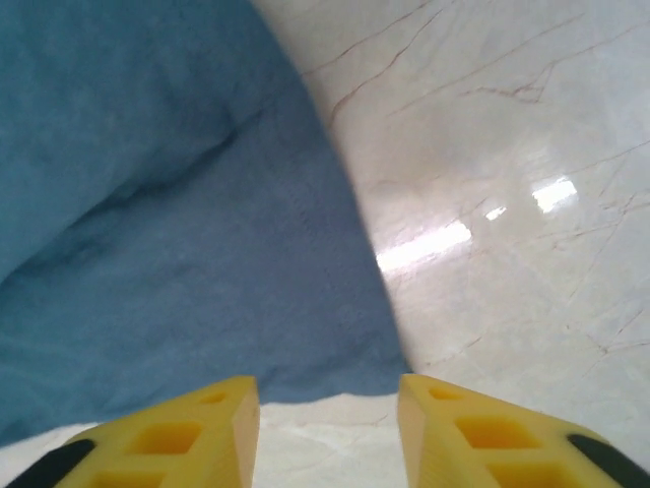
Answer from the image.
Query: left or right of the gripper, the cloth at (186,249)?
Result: Confirmed: left.
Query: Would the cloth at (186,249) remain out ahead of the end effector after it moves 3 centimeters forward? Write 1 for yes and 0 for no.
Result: 1
